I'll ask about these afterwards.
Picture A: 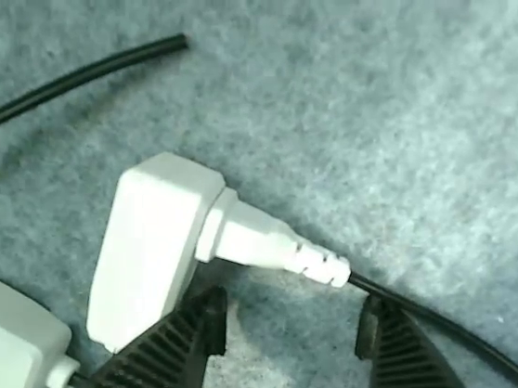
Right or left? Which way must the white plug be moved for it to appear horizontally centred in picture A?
right
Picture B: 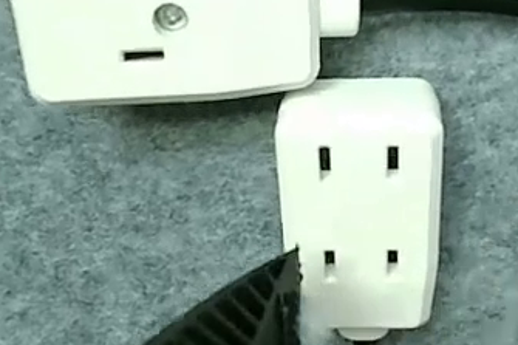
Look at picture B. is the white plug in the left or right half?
right
